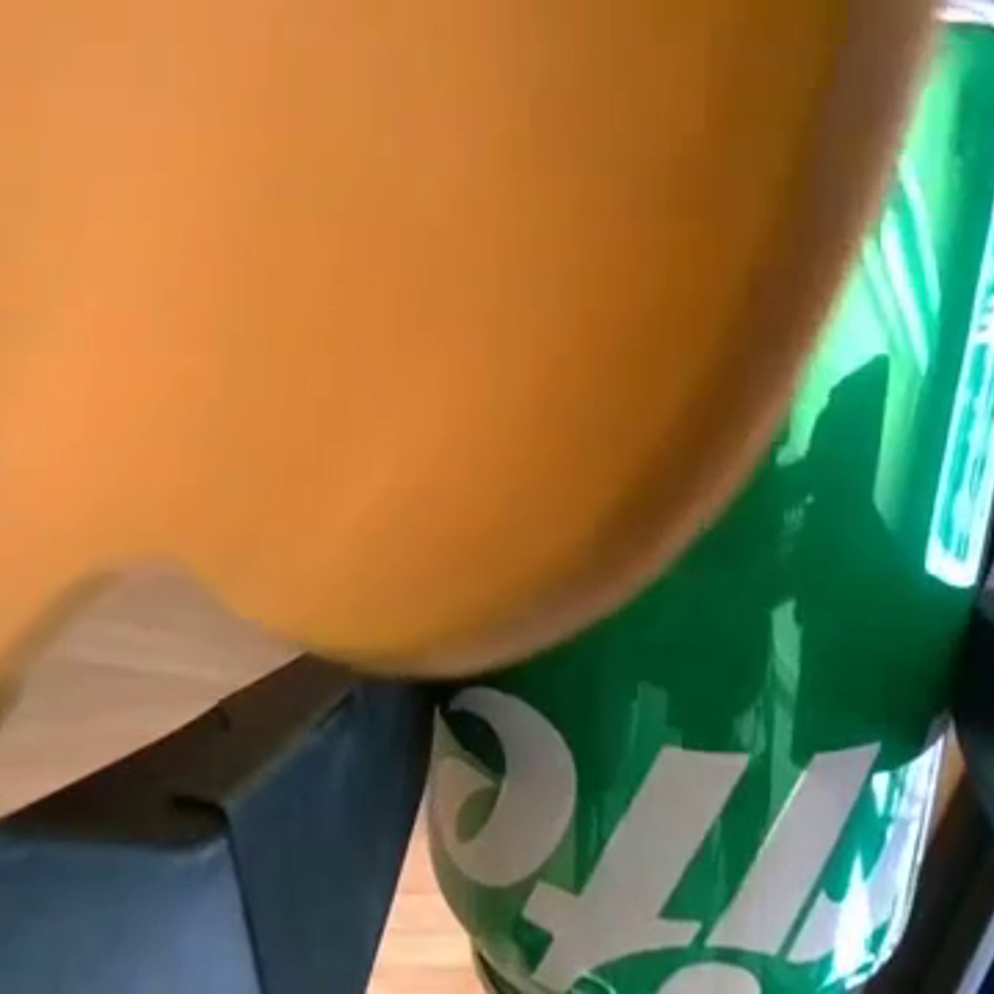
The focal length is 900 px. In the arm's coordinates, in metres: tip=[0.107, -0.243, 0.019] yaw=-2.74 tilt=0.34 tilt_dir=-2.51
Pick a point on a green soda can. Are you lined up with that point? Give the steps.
Green soda can: at (755, 636)
Going straight down, the gripper lands at: (699, 650)
Offset right in the picture ≈ -0.005 m (measured parallel to the ground, though from here the point appears right of the landing spot)
Offset up in the picture ≈ 0.013 m
Picture right, in the arm's axes = (cos(yaw), sin(yaw)) = (cos(-2.74), sin(-2.74)) = (-0.920, -0.391)
Picture up, in the arm's axes = (-sin(yaw), cos(yaw)) = (0.391, -0.920)
Move = offset right × picture right + offset up × picture up = -0.005 × (-0.920, -0.391) + 0.013 × (0.391, -0.920) = (0.010, -0.010) m
New position = tip + move = (0.107, -0.243) + (0.010, -0.010) = (0.117, -0.253) m
Length of the move = √(0.010² + (-0.010)²) = 0.014 m
Lined up (within 0.02 m)? 0.014 < 0.02, so yes
